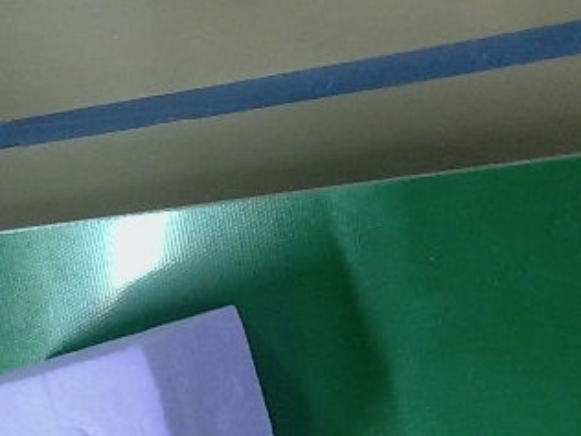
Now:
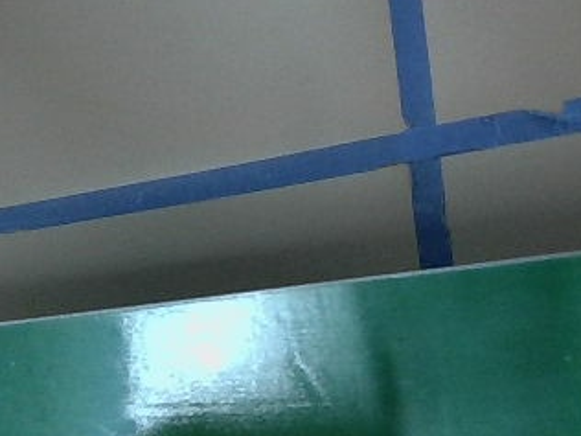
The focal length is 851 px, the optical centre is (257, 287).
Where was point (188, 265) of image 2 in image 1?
[388, 154]
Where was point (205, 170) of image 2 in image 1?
[410, 50]
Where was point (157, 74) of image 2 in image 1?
out of view
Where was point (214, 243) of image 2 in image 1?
[419, 129]
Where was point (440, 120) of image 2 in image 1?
out of view
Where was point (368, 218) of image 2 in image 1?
out of view
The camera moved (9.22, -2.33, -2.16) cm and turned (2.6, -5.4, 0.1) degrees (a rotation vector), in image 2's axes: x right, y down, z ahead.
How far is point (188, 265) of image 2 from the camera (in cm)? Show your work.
Match in image 1: (388, 154)
Lens distortion: small
With the camera's turn undone = (388, 154) rotated by (-2.6, 5.4, -0.1) degrees = (470, 191)
Shift in x = 470 - 188 = 282 px
Pixels from centre = 470 - 257 = 213 px
Depth = (focal length * move right - pixels from centre * move ahead) / shift = (851 * 9.22 - 213 * (-2.16)) / 282 = (7846.22 - (-460.08)) / 282 = 8306.3 / 282 = 29.5 cm
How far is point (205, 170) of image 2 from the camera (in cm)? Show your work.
Match in image 1: (410, 50)
Lens distortion: small
With the camera's turn undone = (410, 50) rotated by (-2.6, 5.4, -0.1) degrees = (492, 86)
Shift in x = 492 - 205 = 287 px
Pixels from centre = 492 - 257 = 235 px
Depth = (focal length * move right - pixels from centre * move ahead) / shift = (851 * 9.22 - 235 * (-2.16)) / 287 = (7846.22 - (-507.6)) / 287 = 8353.82 / 287 = 29.1 cm
